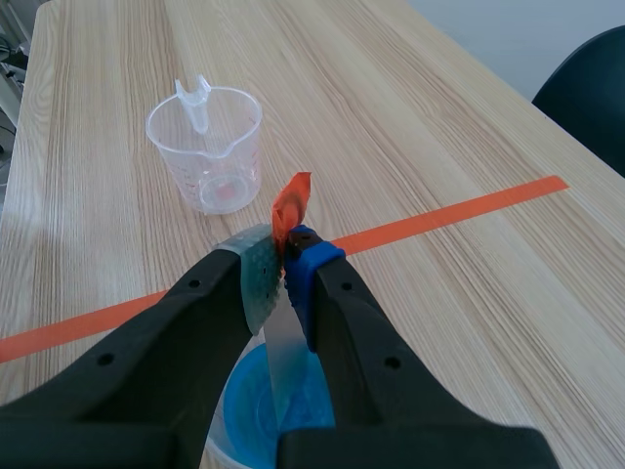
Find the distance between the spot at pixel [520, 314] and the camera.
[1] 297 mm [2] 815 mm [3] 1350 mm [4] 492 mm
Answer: 1
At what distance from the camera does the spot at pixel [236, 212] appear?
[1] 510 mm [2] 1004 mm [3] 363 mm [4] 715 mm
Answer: 3
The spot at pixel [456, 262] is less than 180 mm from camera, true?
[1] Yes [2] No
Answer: 2
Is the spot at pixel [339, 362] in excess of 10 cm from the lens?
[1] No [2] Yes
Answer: 1
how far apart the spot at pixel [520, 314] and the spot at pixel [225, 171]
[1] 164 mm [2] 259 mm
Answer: 2
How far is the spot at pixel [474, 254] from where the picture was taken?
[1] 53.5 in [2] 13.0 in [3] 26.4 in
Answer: 2
